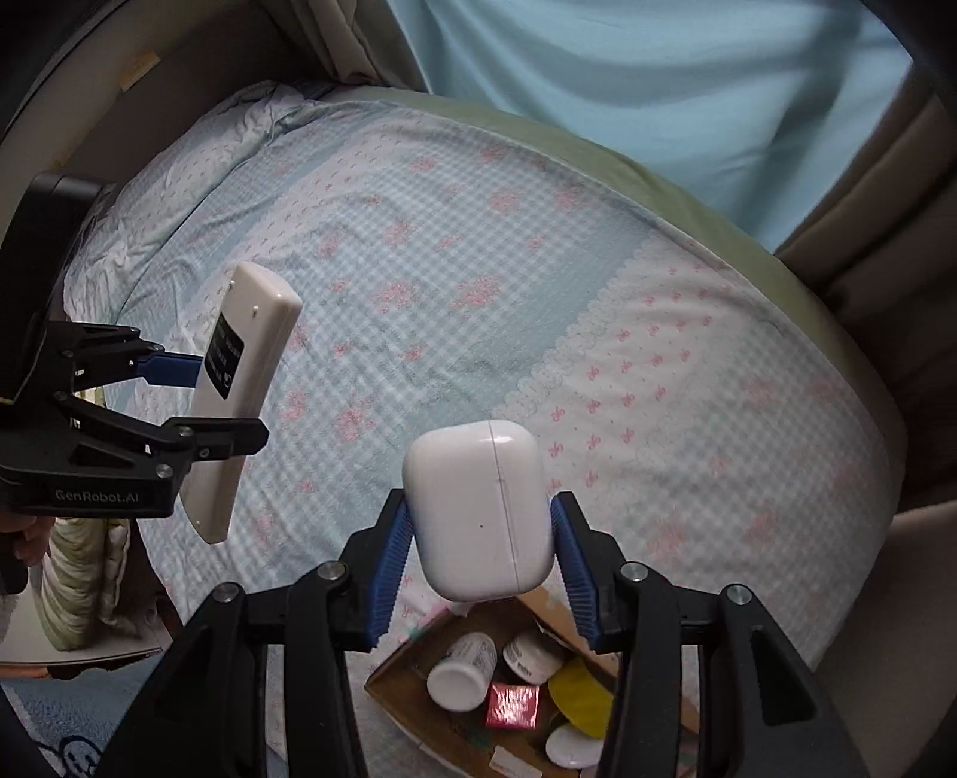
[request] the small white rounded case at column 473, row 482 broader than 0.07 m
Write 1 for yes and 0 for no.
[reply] 0
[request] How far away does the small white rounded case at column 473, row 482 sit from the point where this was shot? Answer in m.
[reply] 0.109
